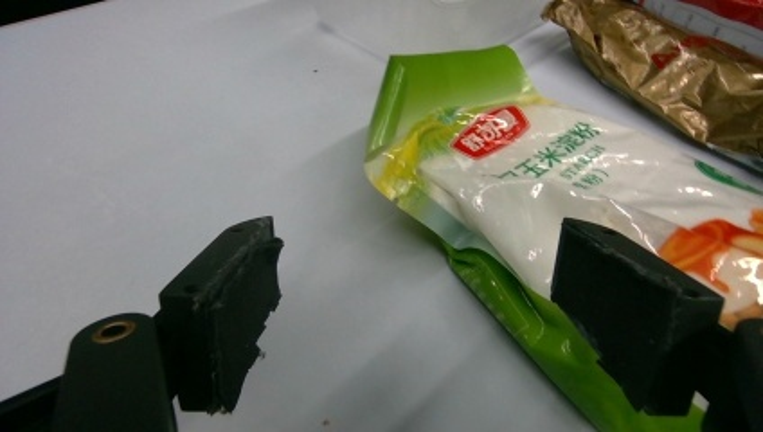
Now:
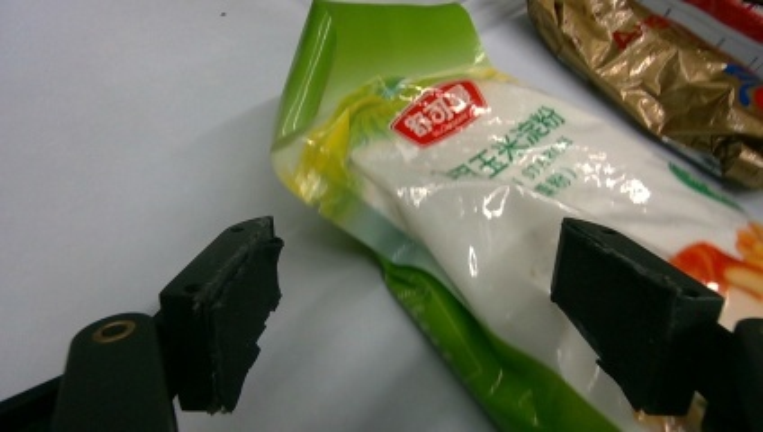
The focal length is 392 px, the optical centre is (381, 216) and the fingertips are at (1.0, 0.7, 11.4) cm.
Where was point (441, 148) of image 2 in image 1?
[491, 159]
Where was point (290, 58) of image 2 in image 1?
[375, 98]
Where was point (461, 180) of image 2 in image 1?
[508, 181]
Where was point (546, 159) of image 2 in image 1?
[581, 163]
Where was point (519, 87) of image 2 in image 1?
[559, 108]
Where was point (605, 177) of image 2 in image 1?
[634, 174]
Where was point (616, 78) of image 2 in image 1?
[657, 95]
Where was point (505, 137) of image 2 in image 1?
[546, 148]
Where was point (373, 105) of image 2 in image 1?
[436, 129]
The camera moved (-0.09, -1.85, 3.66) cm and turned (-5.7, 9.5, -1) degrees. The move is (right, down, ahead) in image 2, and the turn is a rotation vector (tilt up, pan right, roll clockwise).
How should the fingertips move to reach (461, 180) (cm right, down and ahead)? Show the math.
In image 1: (508, 181)
Lens distortion: small
With the camera's turn undone = (508, 181) rotated by (5.7, -9.5, 1) degrees = (441, 145)
Disparity in y = 145 - 180 = -35 px
Pixels from centre = 145 - 216 = -71 px
Depth = (focal length * move down - pixels from centre * move ahead) / disparity = (392 * (-1.85) - (-71) * 3.66) / (-35) = (-725.2 - (-259.86)) / (-35) = -465.34 / (-35) = 13.3 cm
Right of the camera = (x - centre x) * depth / focal length = (461 - 381) * 13.3 / 392 = 2.7 cm
Down from the camera = (y - centre y) * depth / focal length = (180 - 216) * 13.3 / 392 = -1.2 cm
From the fingertips = (right, down, depth) - fingertips = (2.7, -1.2, 13.3) - (1.0, 0.7, 11.4) = (1.7, -1.9, 1.9) cm
Between the fingers? no
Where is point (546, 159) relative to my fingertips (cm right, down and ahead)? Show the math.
In image 1: (581, 163)
Lens distortion: small
With the camera's turn undone = (581, 163) rotated by (5.7, -9.5, 1) degrees = (509, 130)
Disparity in x = 509 - 546 = -37 px
Pixels from centre = 509 - 381 = 128 px
Depth = (focal length * move right - pixels from centre * move ahead) / disparity = (392 * (-0.09) - 128 * 3.66) / (-37) = (-35.28 - 468.48) / (-37) = -503.76 / (-37) = 13.6 cm
Right of the camera = (x - centre x) * depth / focal length = (546 - 381) * 13.6 / 392 = 5.7 cm
Down from the camera = (y - centre y) * depth / focal length = (159 - 216) * 13.6 / 392 = -2.0 cm
From the fingertips = (right, down, depth) - fingertips = (5.7, -2.0, 13.6) - (1.0, 0.7, 11.4) = (4.7, -2.7, 2.2) cm
Between the fingers? no
